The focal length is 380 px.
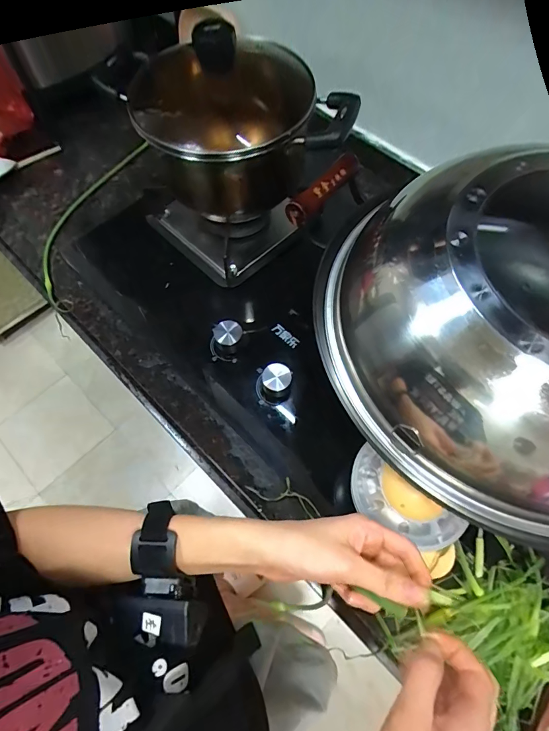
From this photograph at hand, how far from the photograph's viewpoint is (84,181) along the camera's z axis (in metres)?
0.641

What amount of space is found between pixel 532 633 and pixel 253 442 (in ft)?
1.142

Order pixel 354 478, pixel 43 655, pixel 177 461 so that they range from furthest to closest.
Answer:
pixel 177 461, pixel 354 478, pixel 43 655

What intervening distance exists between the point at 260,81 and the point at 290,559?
0.601m

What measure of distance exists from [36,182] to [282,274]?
43.9 cm

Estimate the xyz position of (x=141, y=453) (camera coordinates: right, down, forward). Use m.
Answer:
(-0.408, 0.272, 1.179)

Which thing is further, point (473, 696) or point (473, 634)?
point (473, 634)

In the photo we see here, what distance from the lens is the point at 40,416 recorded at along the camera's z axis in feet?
4.013

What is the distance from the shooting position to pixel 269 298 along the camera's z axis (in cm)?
71.3

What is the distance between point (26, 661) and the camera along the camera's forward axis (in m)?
0.194

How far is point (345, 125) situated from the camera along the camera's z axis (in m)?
0.447

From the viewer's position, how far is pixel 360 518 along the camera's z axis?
0.998ft

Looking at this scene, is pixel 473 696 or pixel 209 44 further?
pixel 209 44

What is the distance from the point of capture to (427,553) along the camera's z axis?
1.236 ft

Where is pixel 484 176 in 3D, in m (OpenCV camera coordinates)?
(0.182, -0.164, 0.333)

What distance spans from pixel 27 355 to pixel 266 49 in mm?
1256

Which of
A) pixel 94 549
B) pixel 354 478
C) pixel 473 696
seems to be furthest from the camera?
pixel 354 478

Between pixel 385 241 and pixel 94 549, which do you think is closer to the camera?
pixel 94 549

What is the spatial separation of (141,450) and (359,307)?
38.67 inches

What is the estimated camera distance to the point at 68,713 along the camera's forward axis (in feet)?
0.642

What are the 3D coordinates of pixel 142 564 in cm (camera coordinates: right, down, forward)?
(-10.2, 15.3, 29.6)

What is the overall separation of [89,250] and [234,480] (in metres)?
0.414

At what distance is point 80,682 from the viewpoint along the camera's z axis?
0.678ft
